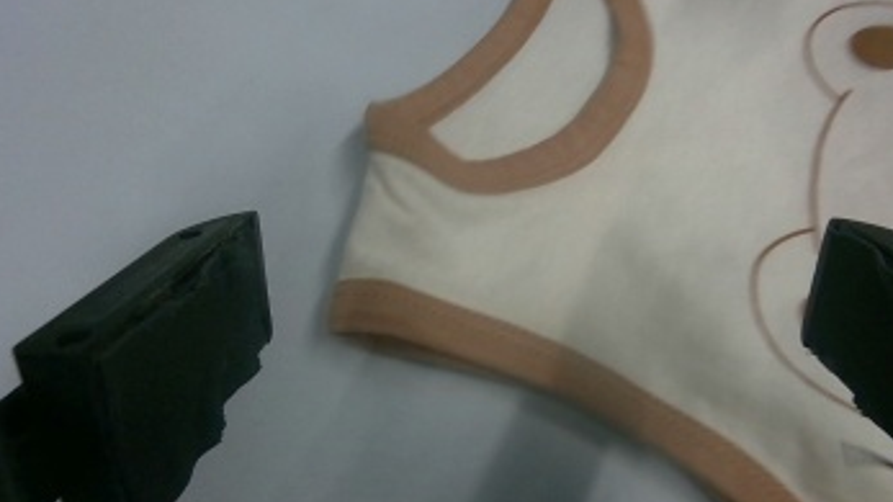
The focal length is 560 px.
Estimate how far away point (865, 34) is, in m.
0.197
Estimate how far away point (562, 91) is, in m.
0.170
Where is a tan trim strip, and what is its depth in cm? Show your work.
Location: (379, 310)
Edges: (339, 288), (793, 494)
Size in pixels = sqrt((793 - 339)**2 + (494 - 288)**2) = 499 px
Real size ~ 11.0 cm
Depth = focal length * real size / size in pixels = 560 * 11.0 / 499 = 12.3 cm
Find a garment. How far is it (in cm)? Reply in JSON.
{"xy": [727, 86], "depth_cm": 17.9}
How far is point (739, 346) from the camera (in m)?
0.141
